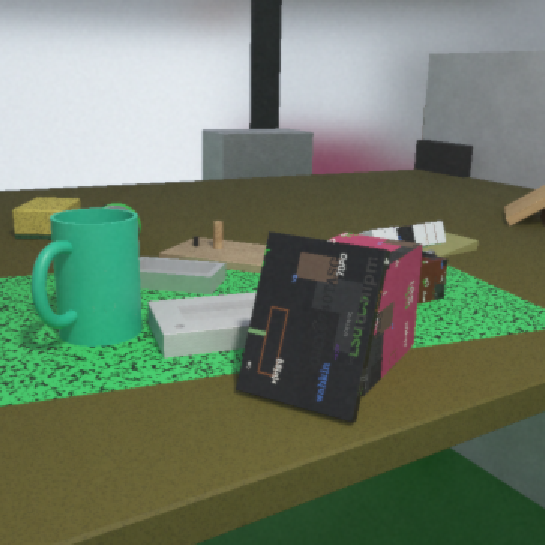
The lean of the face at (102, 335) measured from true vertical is 0 deg.
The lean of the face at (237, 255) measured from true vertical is 88 deg.
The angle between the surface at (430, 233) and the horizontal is 68 deg.
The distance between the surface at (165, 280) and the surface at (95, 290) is 151mm.
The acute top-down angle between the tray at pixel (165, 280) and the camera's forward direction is 79 deg.
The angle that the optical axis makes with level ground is 16 deg.
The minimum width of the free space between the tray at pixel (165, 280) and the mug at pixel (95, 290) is 84mm.
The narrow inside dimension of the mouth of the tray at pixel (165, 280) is 41mm.
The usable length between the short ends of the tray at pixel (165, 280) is 82mm.
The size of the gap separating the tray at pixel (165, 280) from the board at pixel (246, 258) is 36mm.
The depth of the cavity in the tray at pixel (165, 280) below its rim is 11mm.
